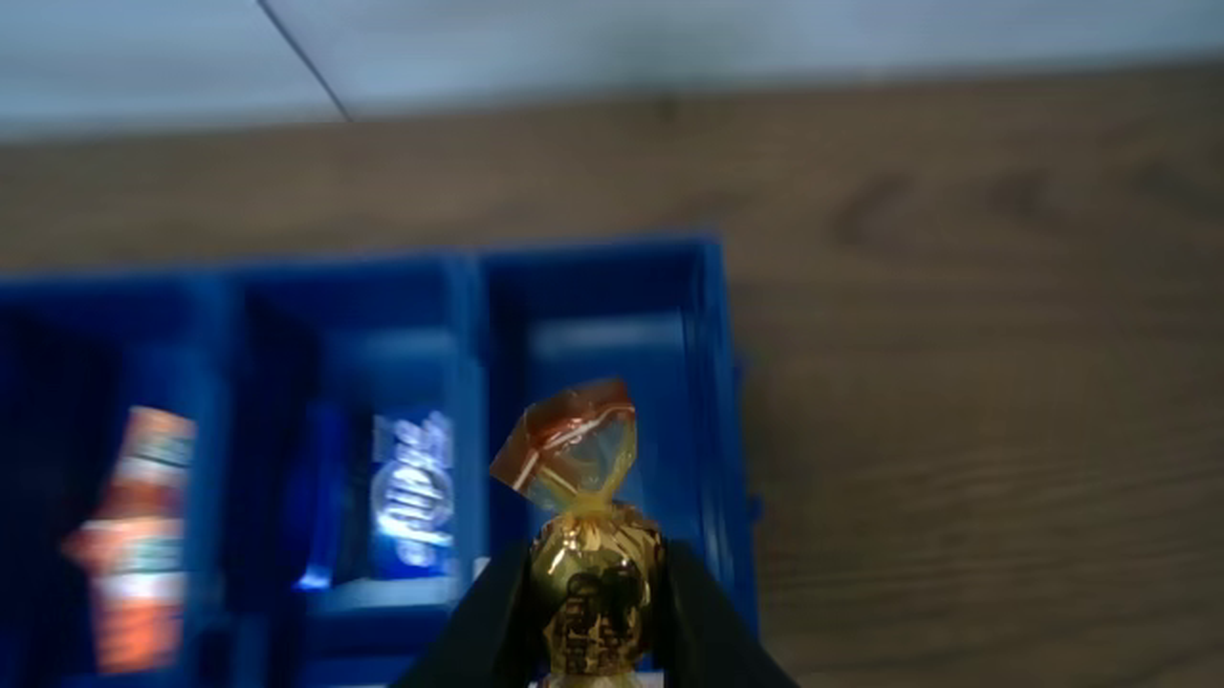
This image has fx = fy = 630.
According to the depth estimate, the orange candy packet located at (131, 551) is 0.253 m from the camera.
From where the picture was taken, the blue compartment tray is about 0.294 m away.
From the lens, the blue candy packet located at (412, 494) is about 0.278 m away.
